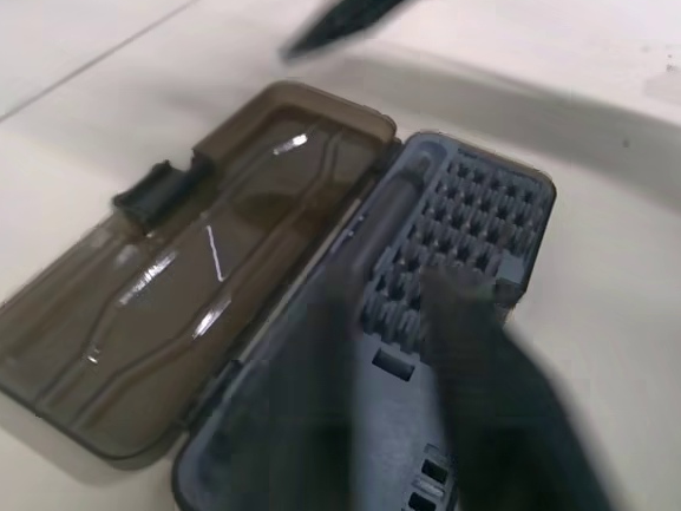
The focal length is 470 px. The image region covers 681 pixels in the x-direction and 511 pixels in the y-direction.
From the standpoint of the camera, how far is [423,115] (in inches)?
11.24

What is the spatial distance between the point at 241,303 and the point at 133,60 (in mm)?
209

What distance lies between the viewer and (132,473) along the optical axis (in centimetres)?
15.6

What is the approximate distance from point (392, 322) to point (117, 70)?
24.8 centimetres

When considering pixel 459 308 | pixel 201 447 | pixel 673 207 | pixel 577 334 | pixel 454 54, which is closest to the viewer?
pixel 459 308

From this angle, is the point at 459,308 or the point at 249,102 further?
the point at 249,102

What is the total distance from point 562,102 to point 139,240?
0.932 ft

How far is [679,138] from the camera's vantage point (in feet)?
0.992

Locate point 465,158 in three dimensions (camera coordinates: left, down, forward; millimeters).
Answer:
(-65, -50, 239)

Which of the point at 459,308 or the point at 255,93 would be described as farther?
the point at 255,93

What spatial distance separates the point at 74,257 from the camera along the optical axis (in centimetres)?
20.3

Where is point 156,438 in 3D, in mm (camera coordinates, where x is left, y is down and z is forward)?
(64, 64, 162)

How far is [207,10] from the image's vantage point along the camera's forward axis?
1.172 ft

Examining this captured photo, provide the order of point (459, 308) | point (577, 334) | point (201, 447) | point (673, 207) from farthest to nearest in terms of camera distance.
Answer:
1. point (673, 207)
2. point (577, 334)
3. point (201, 447)
4. point (459, 308)

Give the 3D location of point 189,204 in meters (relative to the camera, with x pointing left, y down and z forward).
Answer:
(0.073, -0.025, 0.224)

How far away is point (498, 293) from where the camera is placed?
0.198 meters

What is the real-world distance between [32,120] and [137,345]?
168 mm

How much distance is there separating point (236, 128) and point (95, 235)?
93mm

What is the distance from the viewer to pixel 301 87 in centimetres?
27.5

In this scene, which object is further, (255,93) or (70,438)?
(255,93)

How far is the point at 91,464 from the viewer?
6.16 inches

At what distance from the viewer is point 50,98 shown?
0.276 m

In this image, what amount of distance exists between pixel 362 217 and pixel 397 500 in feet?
0.386
